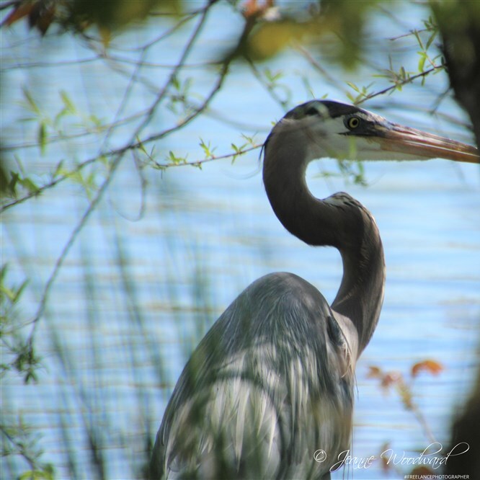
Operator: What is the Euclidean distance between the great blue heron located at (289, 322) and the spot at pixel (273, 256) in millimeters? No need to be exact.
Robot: 571
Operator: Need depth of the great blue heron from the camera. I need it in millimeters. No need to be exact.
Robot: 1703
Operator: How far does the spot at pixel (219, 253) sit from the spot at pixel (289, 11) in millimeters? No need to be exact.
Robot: 224
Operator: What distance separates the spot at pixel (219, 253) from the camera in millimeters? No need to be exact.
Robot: 1149
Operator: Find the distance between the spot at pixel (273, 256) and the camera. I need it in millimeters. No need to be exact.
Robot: 1141
